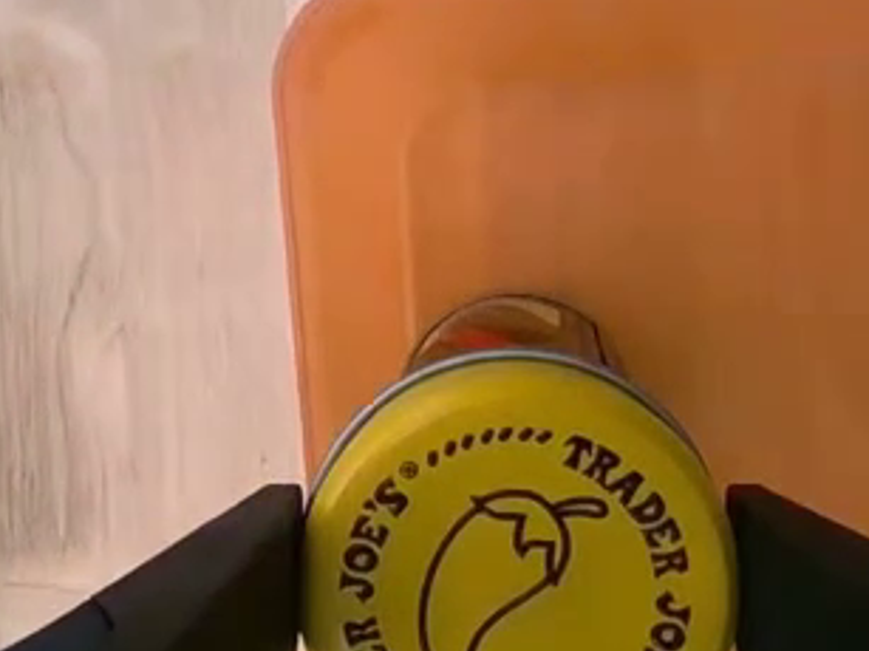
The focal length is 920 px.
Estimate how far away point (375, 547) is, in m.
0.096
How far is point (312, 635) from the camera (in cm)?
9.9
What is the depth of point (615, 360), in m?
0.209
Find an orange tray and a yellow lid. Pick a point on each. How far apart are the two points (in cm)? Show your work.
Orange tray: pixel (743, 134), depth ≈ 20.1 cm
Yellow lid: pixel (516, 527), depth ≈ 9.5 cm
Difference across the image ≈ 9.2 cm
Depth difference = 20.1 - 9.5 = 10.6 cm
Total distance = sqrt(difference across the image^2 + depth difference^2) = sqrt(9.2^2 + 10.6^2) = 14.0 cm
